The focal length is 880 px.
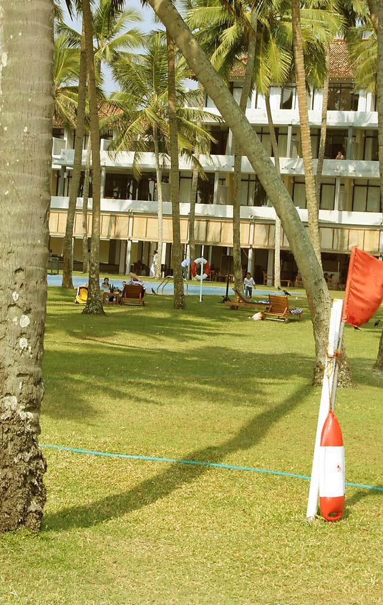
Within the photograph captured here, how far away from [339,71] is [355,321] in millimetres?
47338

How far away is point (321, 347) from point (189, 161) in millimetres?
37678

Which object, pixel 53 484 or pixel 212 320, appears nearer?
pixel 53 484

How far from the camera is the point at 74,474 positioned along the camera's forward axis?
7646mm

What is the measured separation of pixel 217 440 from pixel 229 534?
10.7 feet

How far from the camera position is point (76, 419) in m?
10.1

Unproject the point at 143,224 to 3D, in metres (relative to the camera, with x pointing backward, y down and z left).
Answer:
(-52.17, -4.66, 2.89)

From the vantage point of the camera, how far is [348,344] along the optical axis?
70.6 ft

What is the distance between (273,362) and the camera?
16.7 m

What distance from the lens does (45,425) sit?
9513mm

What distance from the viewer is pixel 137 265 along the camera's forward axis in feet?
174

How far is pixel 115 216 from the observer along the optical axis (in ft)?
173

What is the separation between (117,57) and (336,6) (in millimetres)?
10766

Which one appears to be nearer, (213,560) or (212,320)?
(213,560)

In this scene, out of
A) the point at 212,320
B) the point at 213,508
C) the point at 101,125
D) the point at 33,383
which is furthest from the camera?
the point at 101,125

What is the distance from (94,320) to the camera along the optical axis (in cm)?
2176

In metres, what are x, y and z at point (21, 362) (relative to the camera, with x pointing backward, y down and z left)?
(-5.71, 0.39, 1.10)

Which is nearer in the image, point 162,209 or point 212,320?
point 212,320

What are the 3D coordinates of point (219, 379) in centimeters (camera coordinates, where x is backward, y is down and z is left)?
(-1401, 122, -45)

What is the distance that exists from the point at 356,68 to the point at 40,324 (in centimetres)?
4059

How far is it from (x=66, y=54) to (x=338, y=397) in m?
32.0

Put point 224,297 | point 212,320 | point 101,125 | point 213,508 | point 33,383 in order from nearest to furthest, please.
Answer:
1. point 33,383
2. point 213,508
3. point 212,320
4. point 224,297
5. point 101,125

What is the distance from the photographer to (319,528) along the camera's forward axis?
21.8 feet
